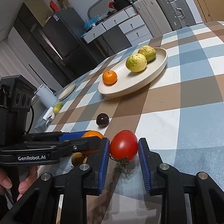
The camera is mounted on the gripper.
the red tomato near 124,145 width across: 27 mm
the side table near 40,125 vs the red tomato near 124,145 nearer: the red tomato
